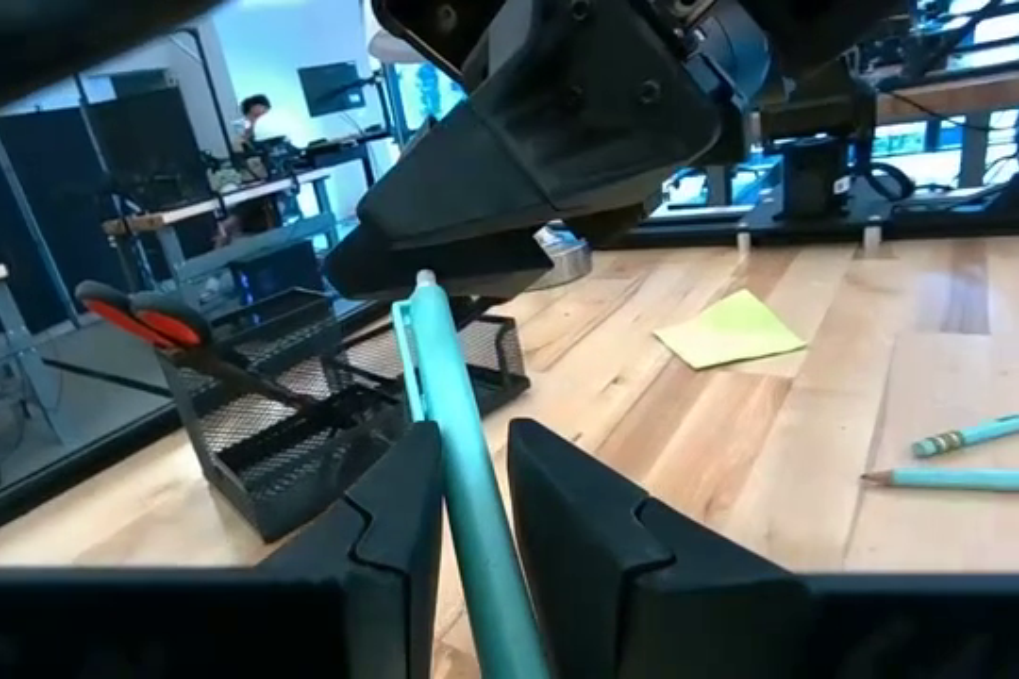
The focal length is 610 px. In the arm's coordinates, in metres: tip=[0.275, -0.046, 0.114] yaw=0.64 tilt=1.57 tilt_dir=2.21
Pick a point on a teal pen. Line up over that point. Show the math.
Teal pen: pixel (453, 430)
Where the gripper would land: (479, 451)
Error right in the picture: about -0.003 m
Error up in the picture: about -0.001 m
Picture right, in the arm's axes = (cos(yaw), sin(yaw)) = (cos(0.64), sin(0.64)) = (0.802, 0.597)
Picture up, in the arm's axes = (-sin(yaw), cos(yaw)) = (-0.597, 0.802)
Move = error right * picture right + error up * picture up = -0.003 * (0.802, 0.597) + (-0.001) * (-0.597, 0.802) = (-0.002, -0.003) m
Goal = tip + move = (0.275, -0.046) + (-0.002, -0.003) = (0.273, -0.049) m
Distance to move = sqrt((-0.002)^2 + (-0.003)^2) = 0.004 m
Lined up to begin with (within 0.02 m)? 0.004 < 0.02, so yes
